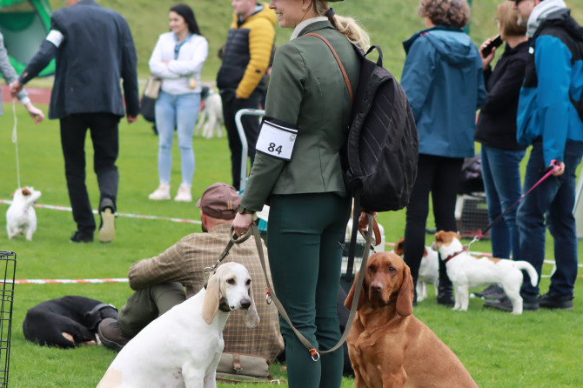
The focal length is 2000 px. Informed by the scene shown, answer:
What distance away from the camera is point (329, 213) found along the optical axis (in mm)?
7773

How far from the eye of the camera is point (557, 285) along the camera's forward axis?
15.1 metres

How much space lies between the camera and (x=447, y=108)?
14.2 meters

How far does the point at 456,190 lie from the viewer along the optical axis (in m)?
14.6

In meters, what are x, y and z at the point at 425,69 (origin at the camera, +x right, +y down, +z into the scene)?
(0.93, -0.87, 13.98)

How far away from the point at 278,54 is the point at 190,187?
17458 mm

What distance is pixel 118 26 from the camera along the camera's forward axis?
731 inches

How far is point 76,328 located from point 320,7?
4468mm

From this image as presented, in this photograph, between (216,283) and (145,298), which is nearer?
(216,283)

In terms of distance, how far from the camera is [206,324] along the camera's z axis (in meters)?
8.31

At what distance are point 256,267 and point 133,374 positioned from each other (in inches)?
92.6

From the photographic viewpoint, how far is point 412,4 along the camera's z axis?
32.1m

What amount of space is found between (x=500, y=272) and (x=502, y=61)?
1.72 meters

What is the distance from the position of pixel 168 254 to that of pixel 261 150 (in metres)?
2.92

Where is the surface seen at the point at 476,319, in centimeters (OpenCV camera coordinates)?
(131, 89, 1420)

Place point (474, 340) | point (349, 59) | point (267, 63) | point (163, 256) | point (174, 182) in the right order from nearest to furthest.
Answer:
point (349, 59) → point (163, 256) → point (474, 340) → point (267, 63) → point (174, 182)

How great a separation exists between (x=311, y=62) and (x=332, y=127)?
31cm

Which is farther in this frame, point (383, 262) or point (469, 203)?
point (469, 203)

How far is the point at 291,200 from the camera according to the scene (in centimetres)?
767

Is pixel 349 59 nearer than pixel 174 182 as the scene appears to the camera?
Yes

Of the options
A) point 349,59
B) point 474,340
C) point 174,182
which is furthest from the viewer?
point 174,182

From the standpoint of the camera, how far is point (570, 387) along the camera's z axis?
10.9m

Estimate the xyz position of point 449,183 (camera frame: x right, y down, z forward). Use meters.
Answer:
(1.14, -0.08, 14.43)
